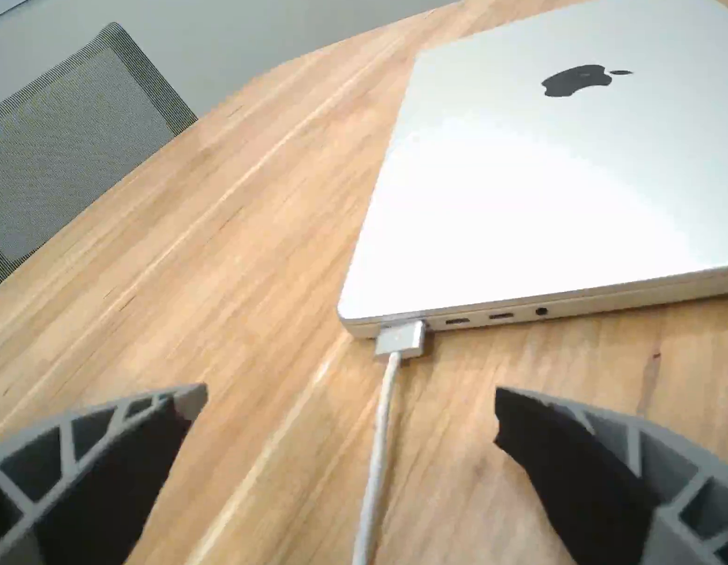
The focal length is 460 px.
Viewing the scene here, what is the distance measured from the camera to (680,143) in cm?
16.5

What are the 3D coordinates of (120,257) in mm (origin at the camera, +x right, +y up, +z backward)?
(-202, 21, -360)

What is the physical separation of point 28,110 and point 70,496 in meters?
0.865

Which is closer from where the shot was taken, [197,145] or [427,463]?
[427,463]

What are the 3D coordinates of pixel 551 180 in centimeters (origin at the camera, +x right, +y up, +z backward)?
(7.6, 4.1, -18.1)

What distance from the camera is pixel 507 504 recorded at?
0.116 m

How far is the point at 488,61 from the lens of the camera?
301 mm

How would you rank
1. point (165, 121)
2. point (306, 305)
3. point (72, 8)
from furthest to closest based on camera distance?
1. point (72, 8)
2. point (165, 121)
3. point (306, 305)

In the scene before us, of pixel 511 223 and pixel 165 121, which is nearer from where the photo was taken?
pixel 511 223

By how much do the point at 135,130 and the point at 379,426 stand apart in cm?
83.2

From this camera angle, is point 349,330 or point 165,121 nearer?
point 349,330

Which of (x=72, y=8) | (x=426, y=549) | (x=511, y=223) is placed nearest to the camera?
(x=426, y=549)

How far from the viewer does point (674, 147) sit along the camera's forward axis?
16.4cm

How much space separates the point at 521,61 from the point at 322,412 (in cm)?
25.1

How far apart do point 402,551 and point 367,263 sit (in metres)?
0.107

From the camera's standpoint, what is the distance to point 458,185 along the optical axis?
204 millimetres

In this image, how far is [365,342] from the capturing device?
179 mm

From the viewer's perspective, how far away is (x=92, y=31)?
150.0 cm

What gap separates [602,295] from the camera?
137mm

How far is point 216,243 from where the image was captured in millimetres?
301

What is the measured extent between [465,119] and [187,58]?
1.962 meters

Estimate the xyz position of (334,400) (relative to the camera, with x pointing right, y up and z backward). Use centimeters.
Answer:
(-1.0, -4.3, -16.4)

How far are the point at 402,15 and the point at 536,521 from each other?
8.667 ft
